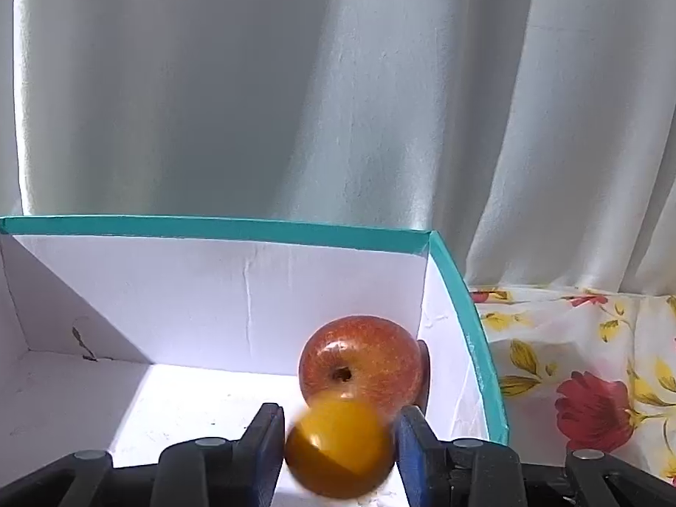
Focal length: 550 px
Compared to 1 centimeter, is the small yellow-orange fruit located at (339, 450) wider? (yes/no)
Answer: yes
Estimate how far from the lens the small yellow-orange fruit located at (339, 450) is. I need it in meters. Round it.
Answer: Estimated at 0.12 meters.
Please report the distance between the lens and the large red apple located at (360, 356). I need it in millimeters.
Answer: Depth: 284 millimeters.
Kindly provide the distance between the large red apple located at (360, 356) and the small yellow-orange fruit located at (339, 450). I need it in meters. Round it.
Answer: About 0.17 meters, straight-line.
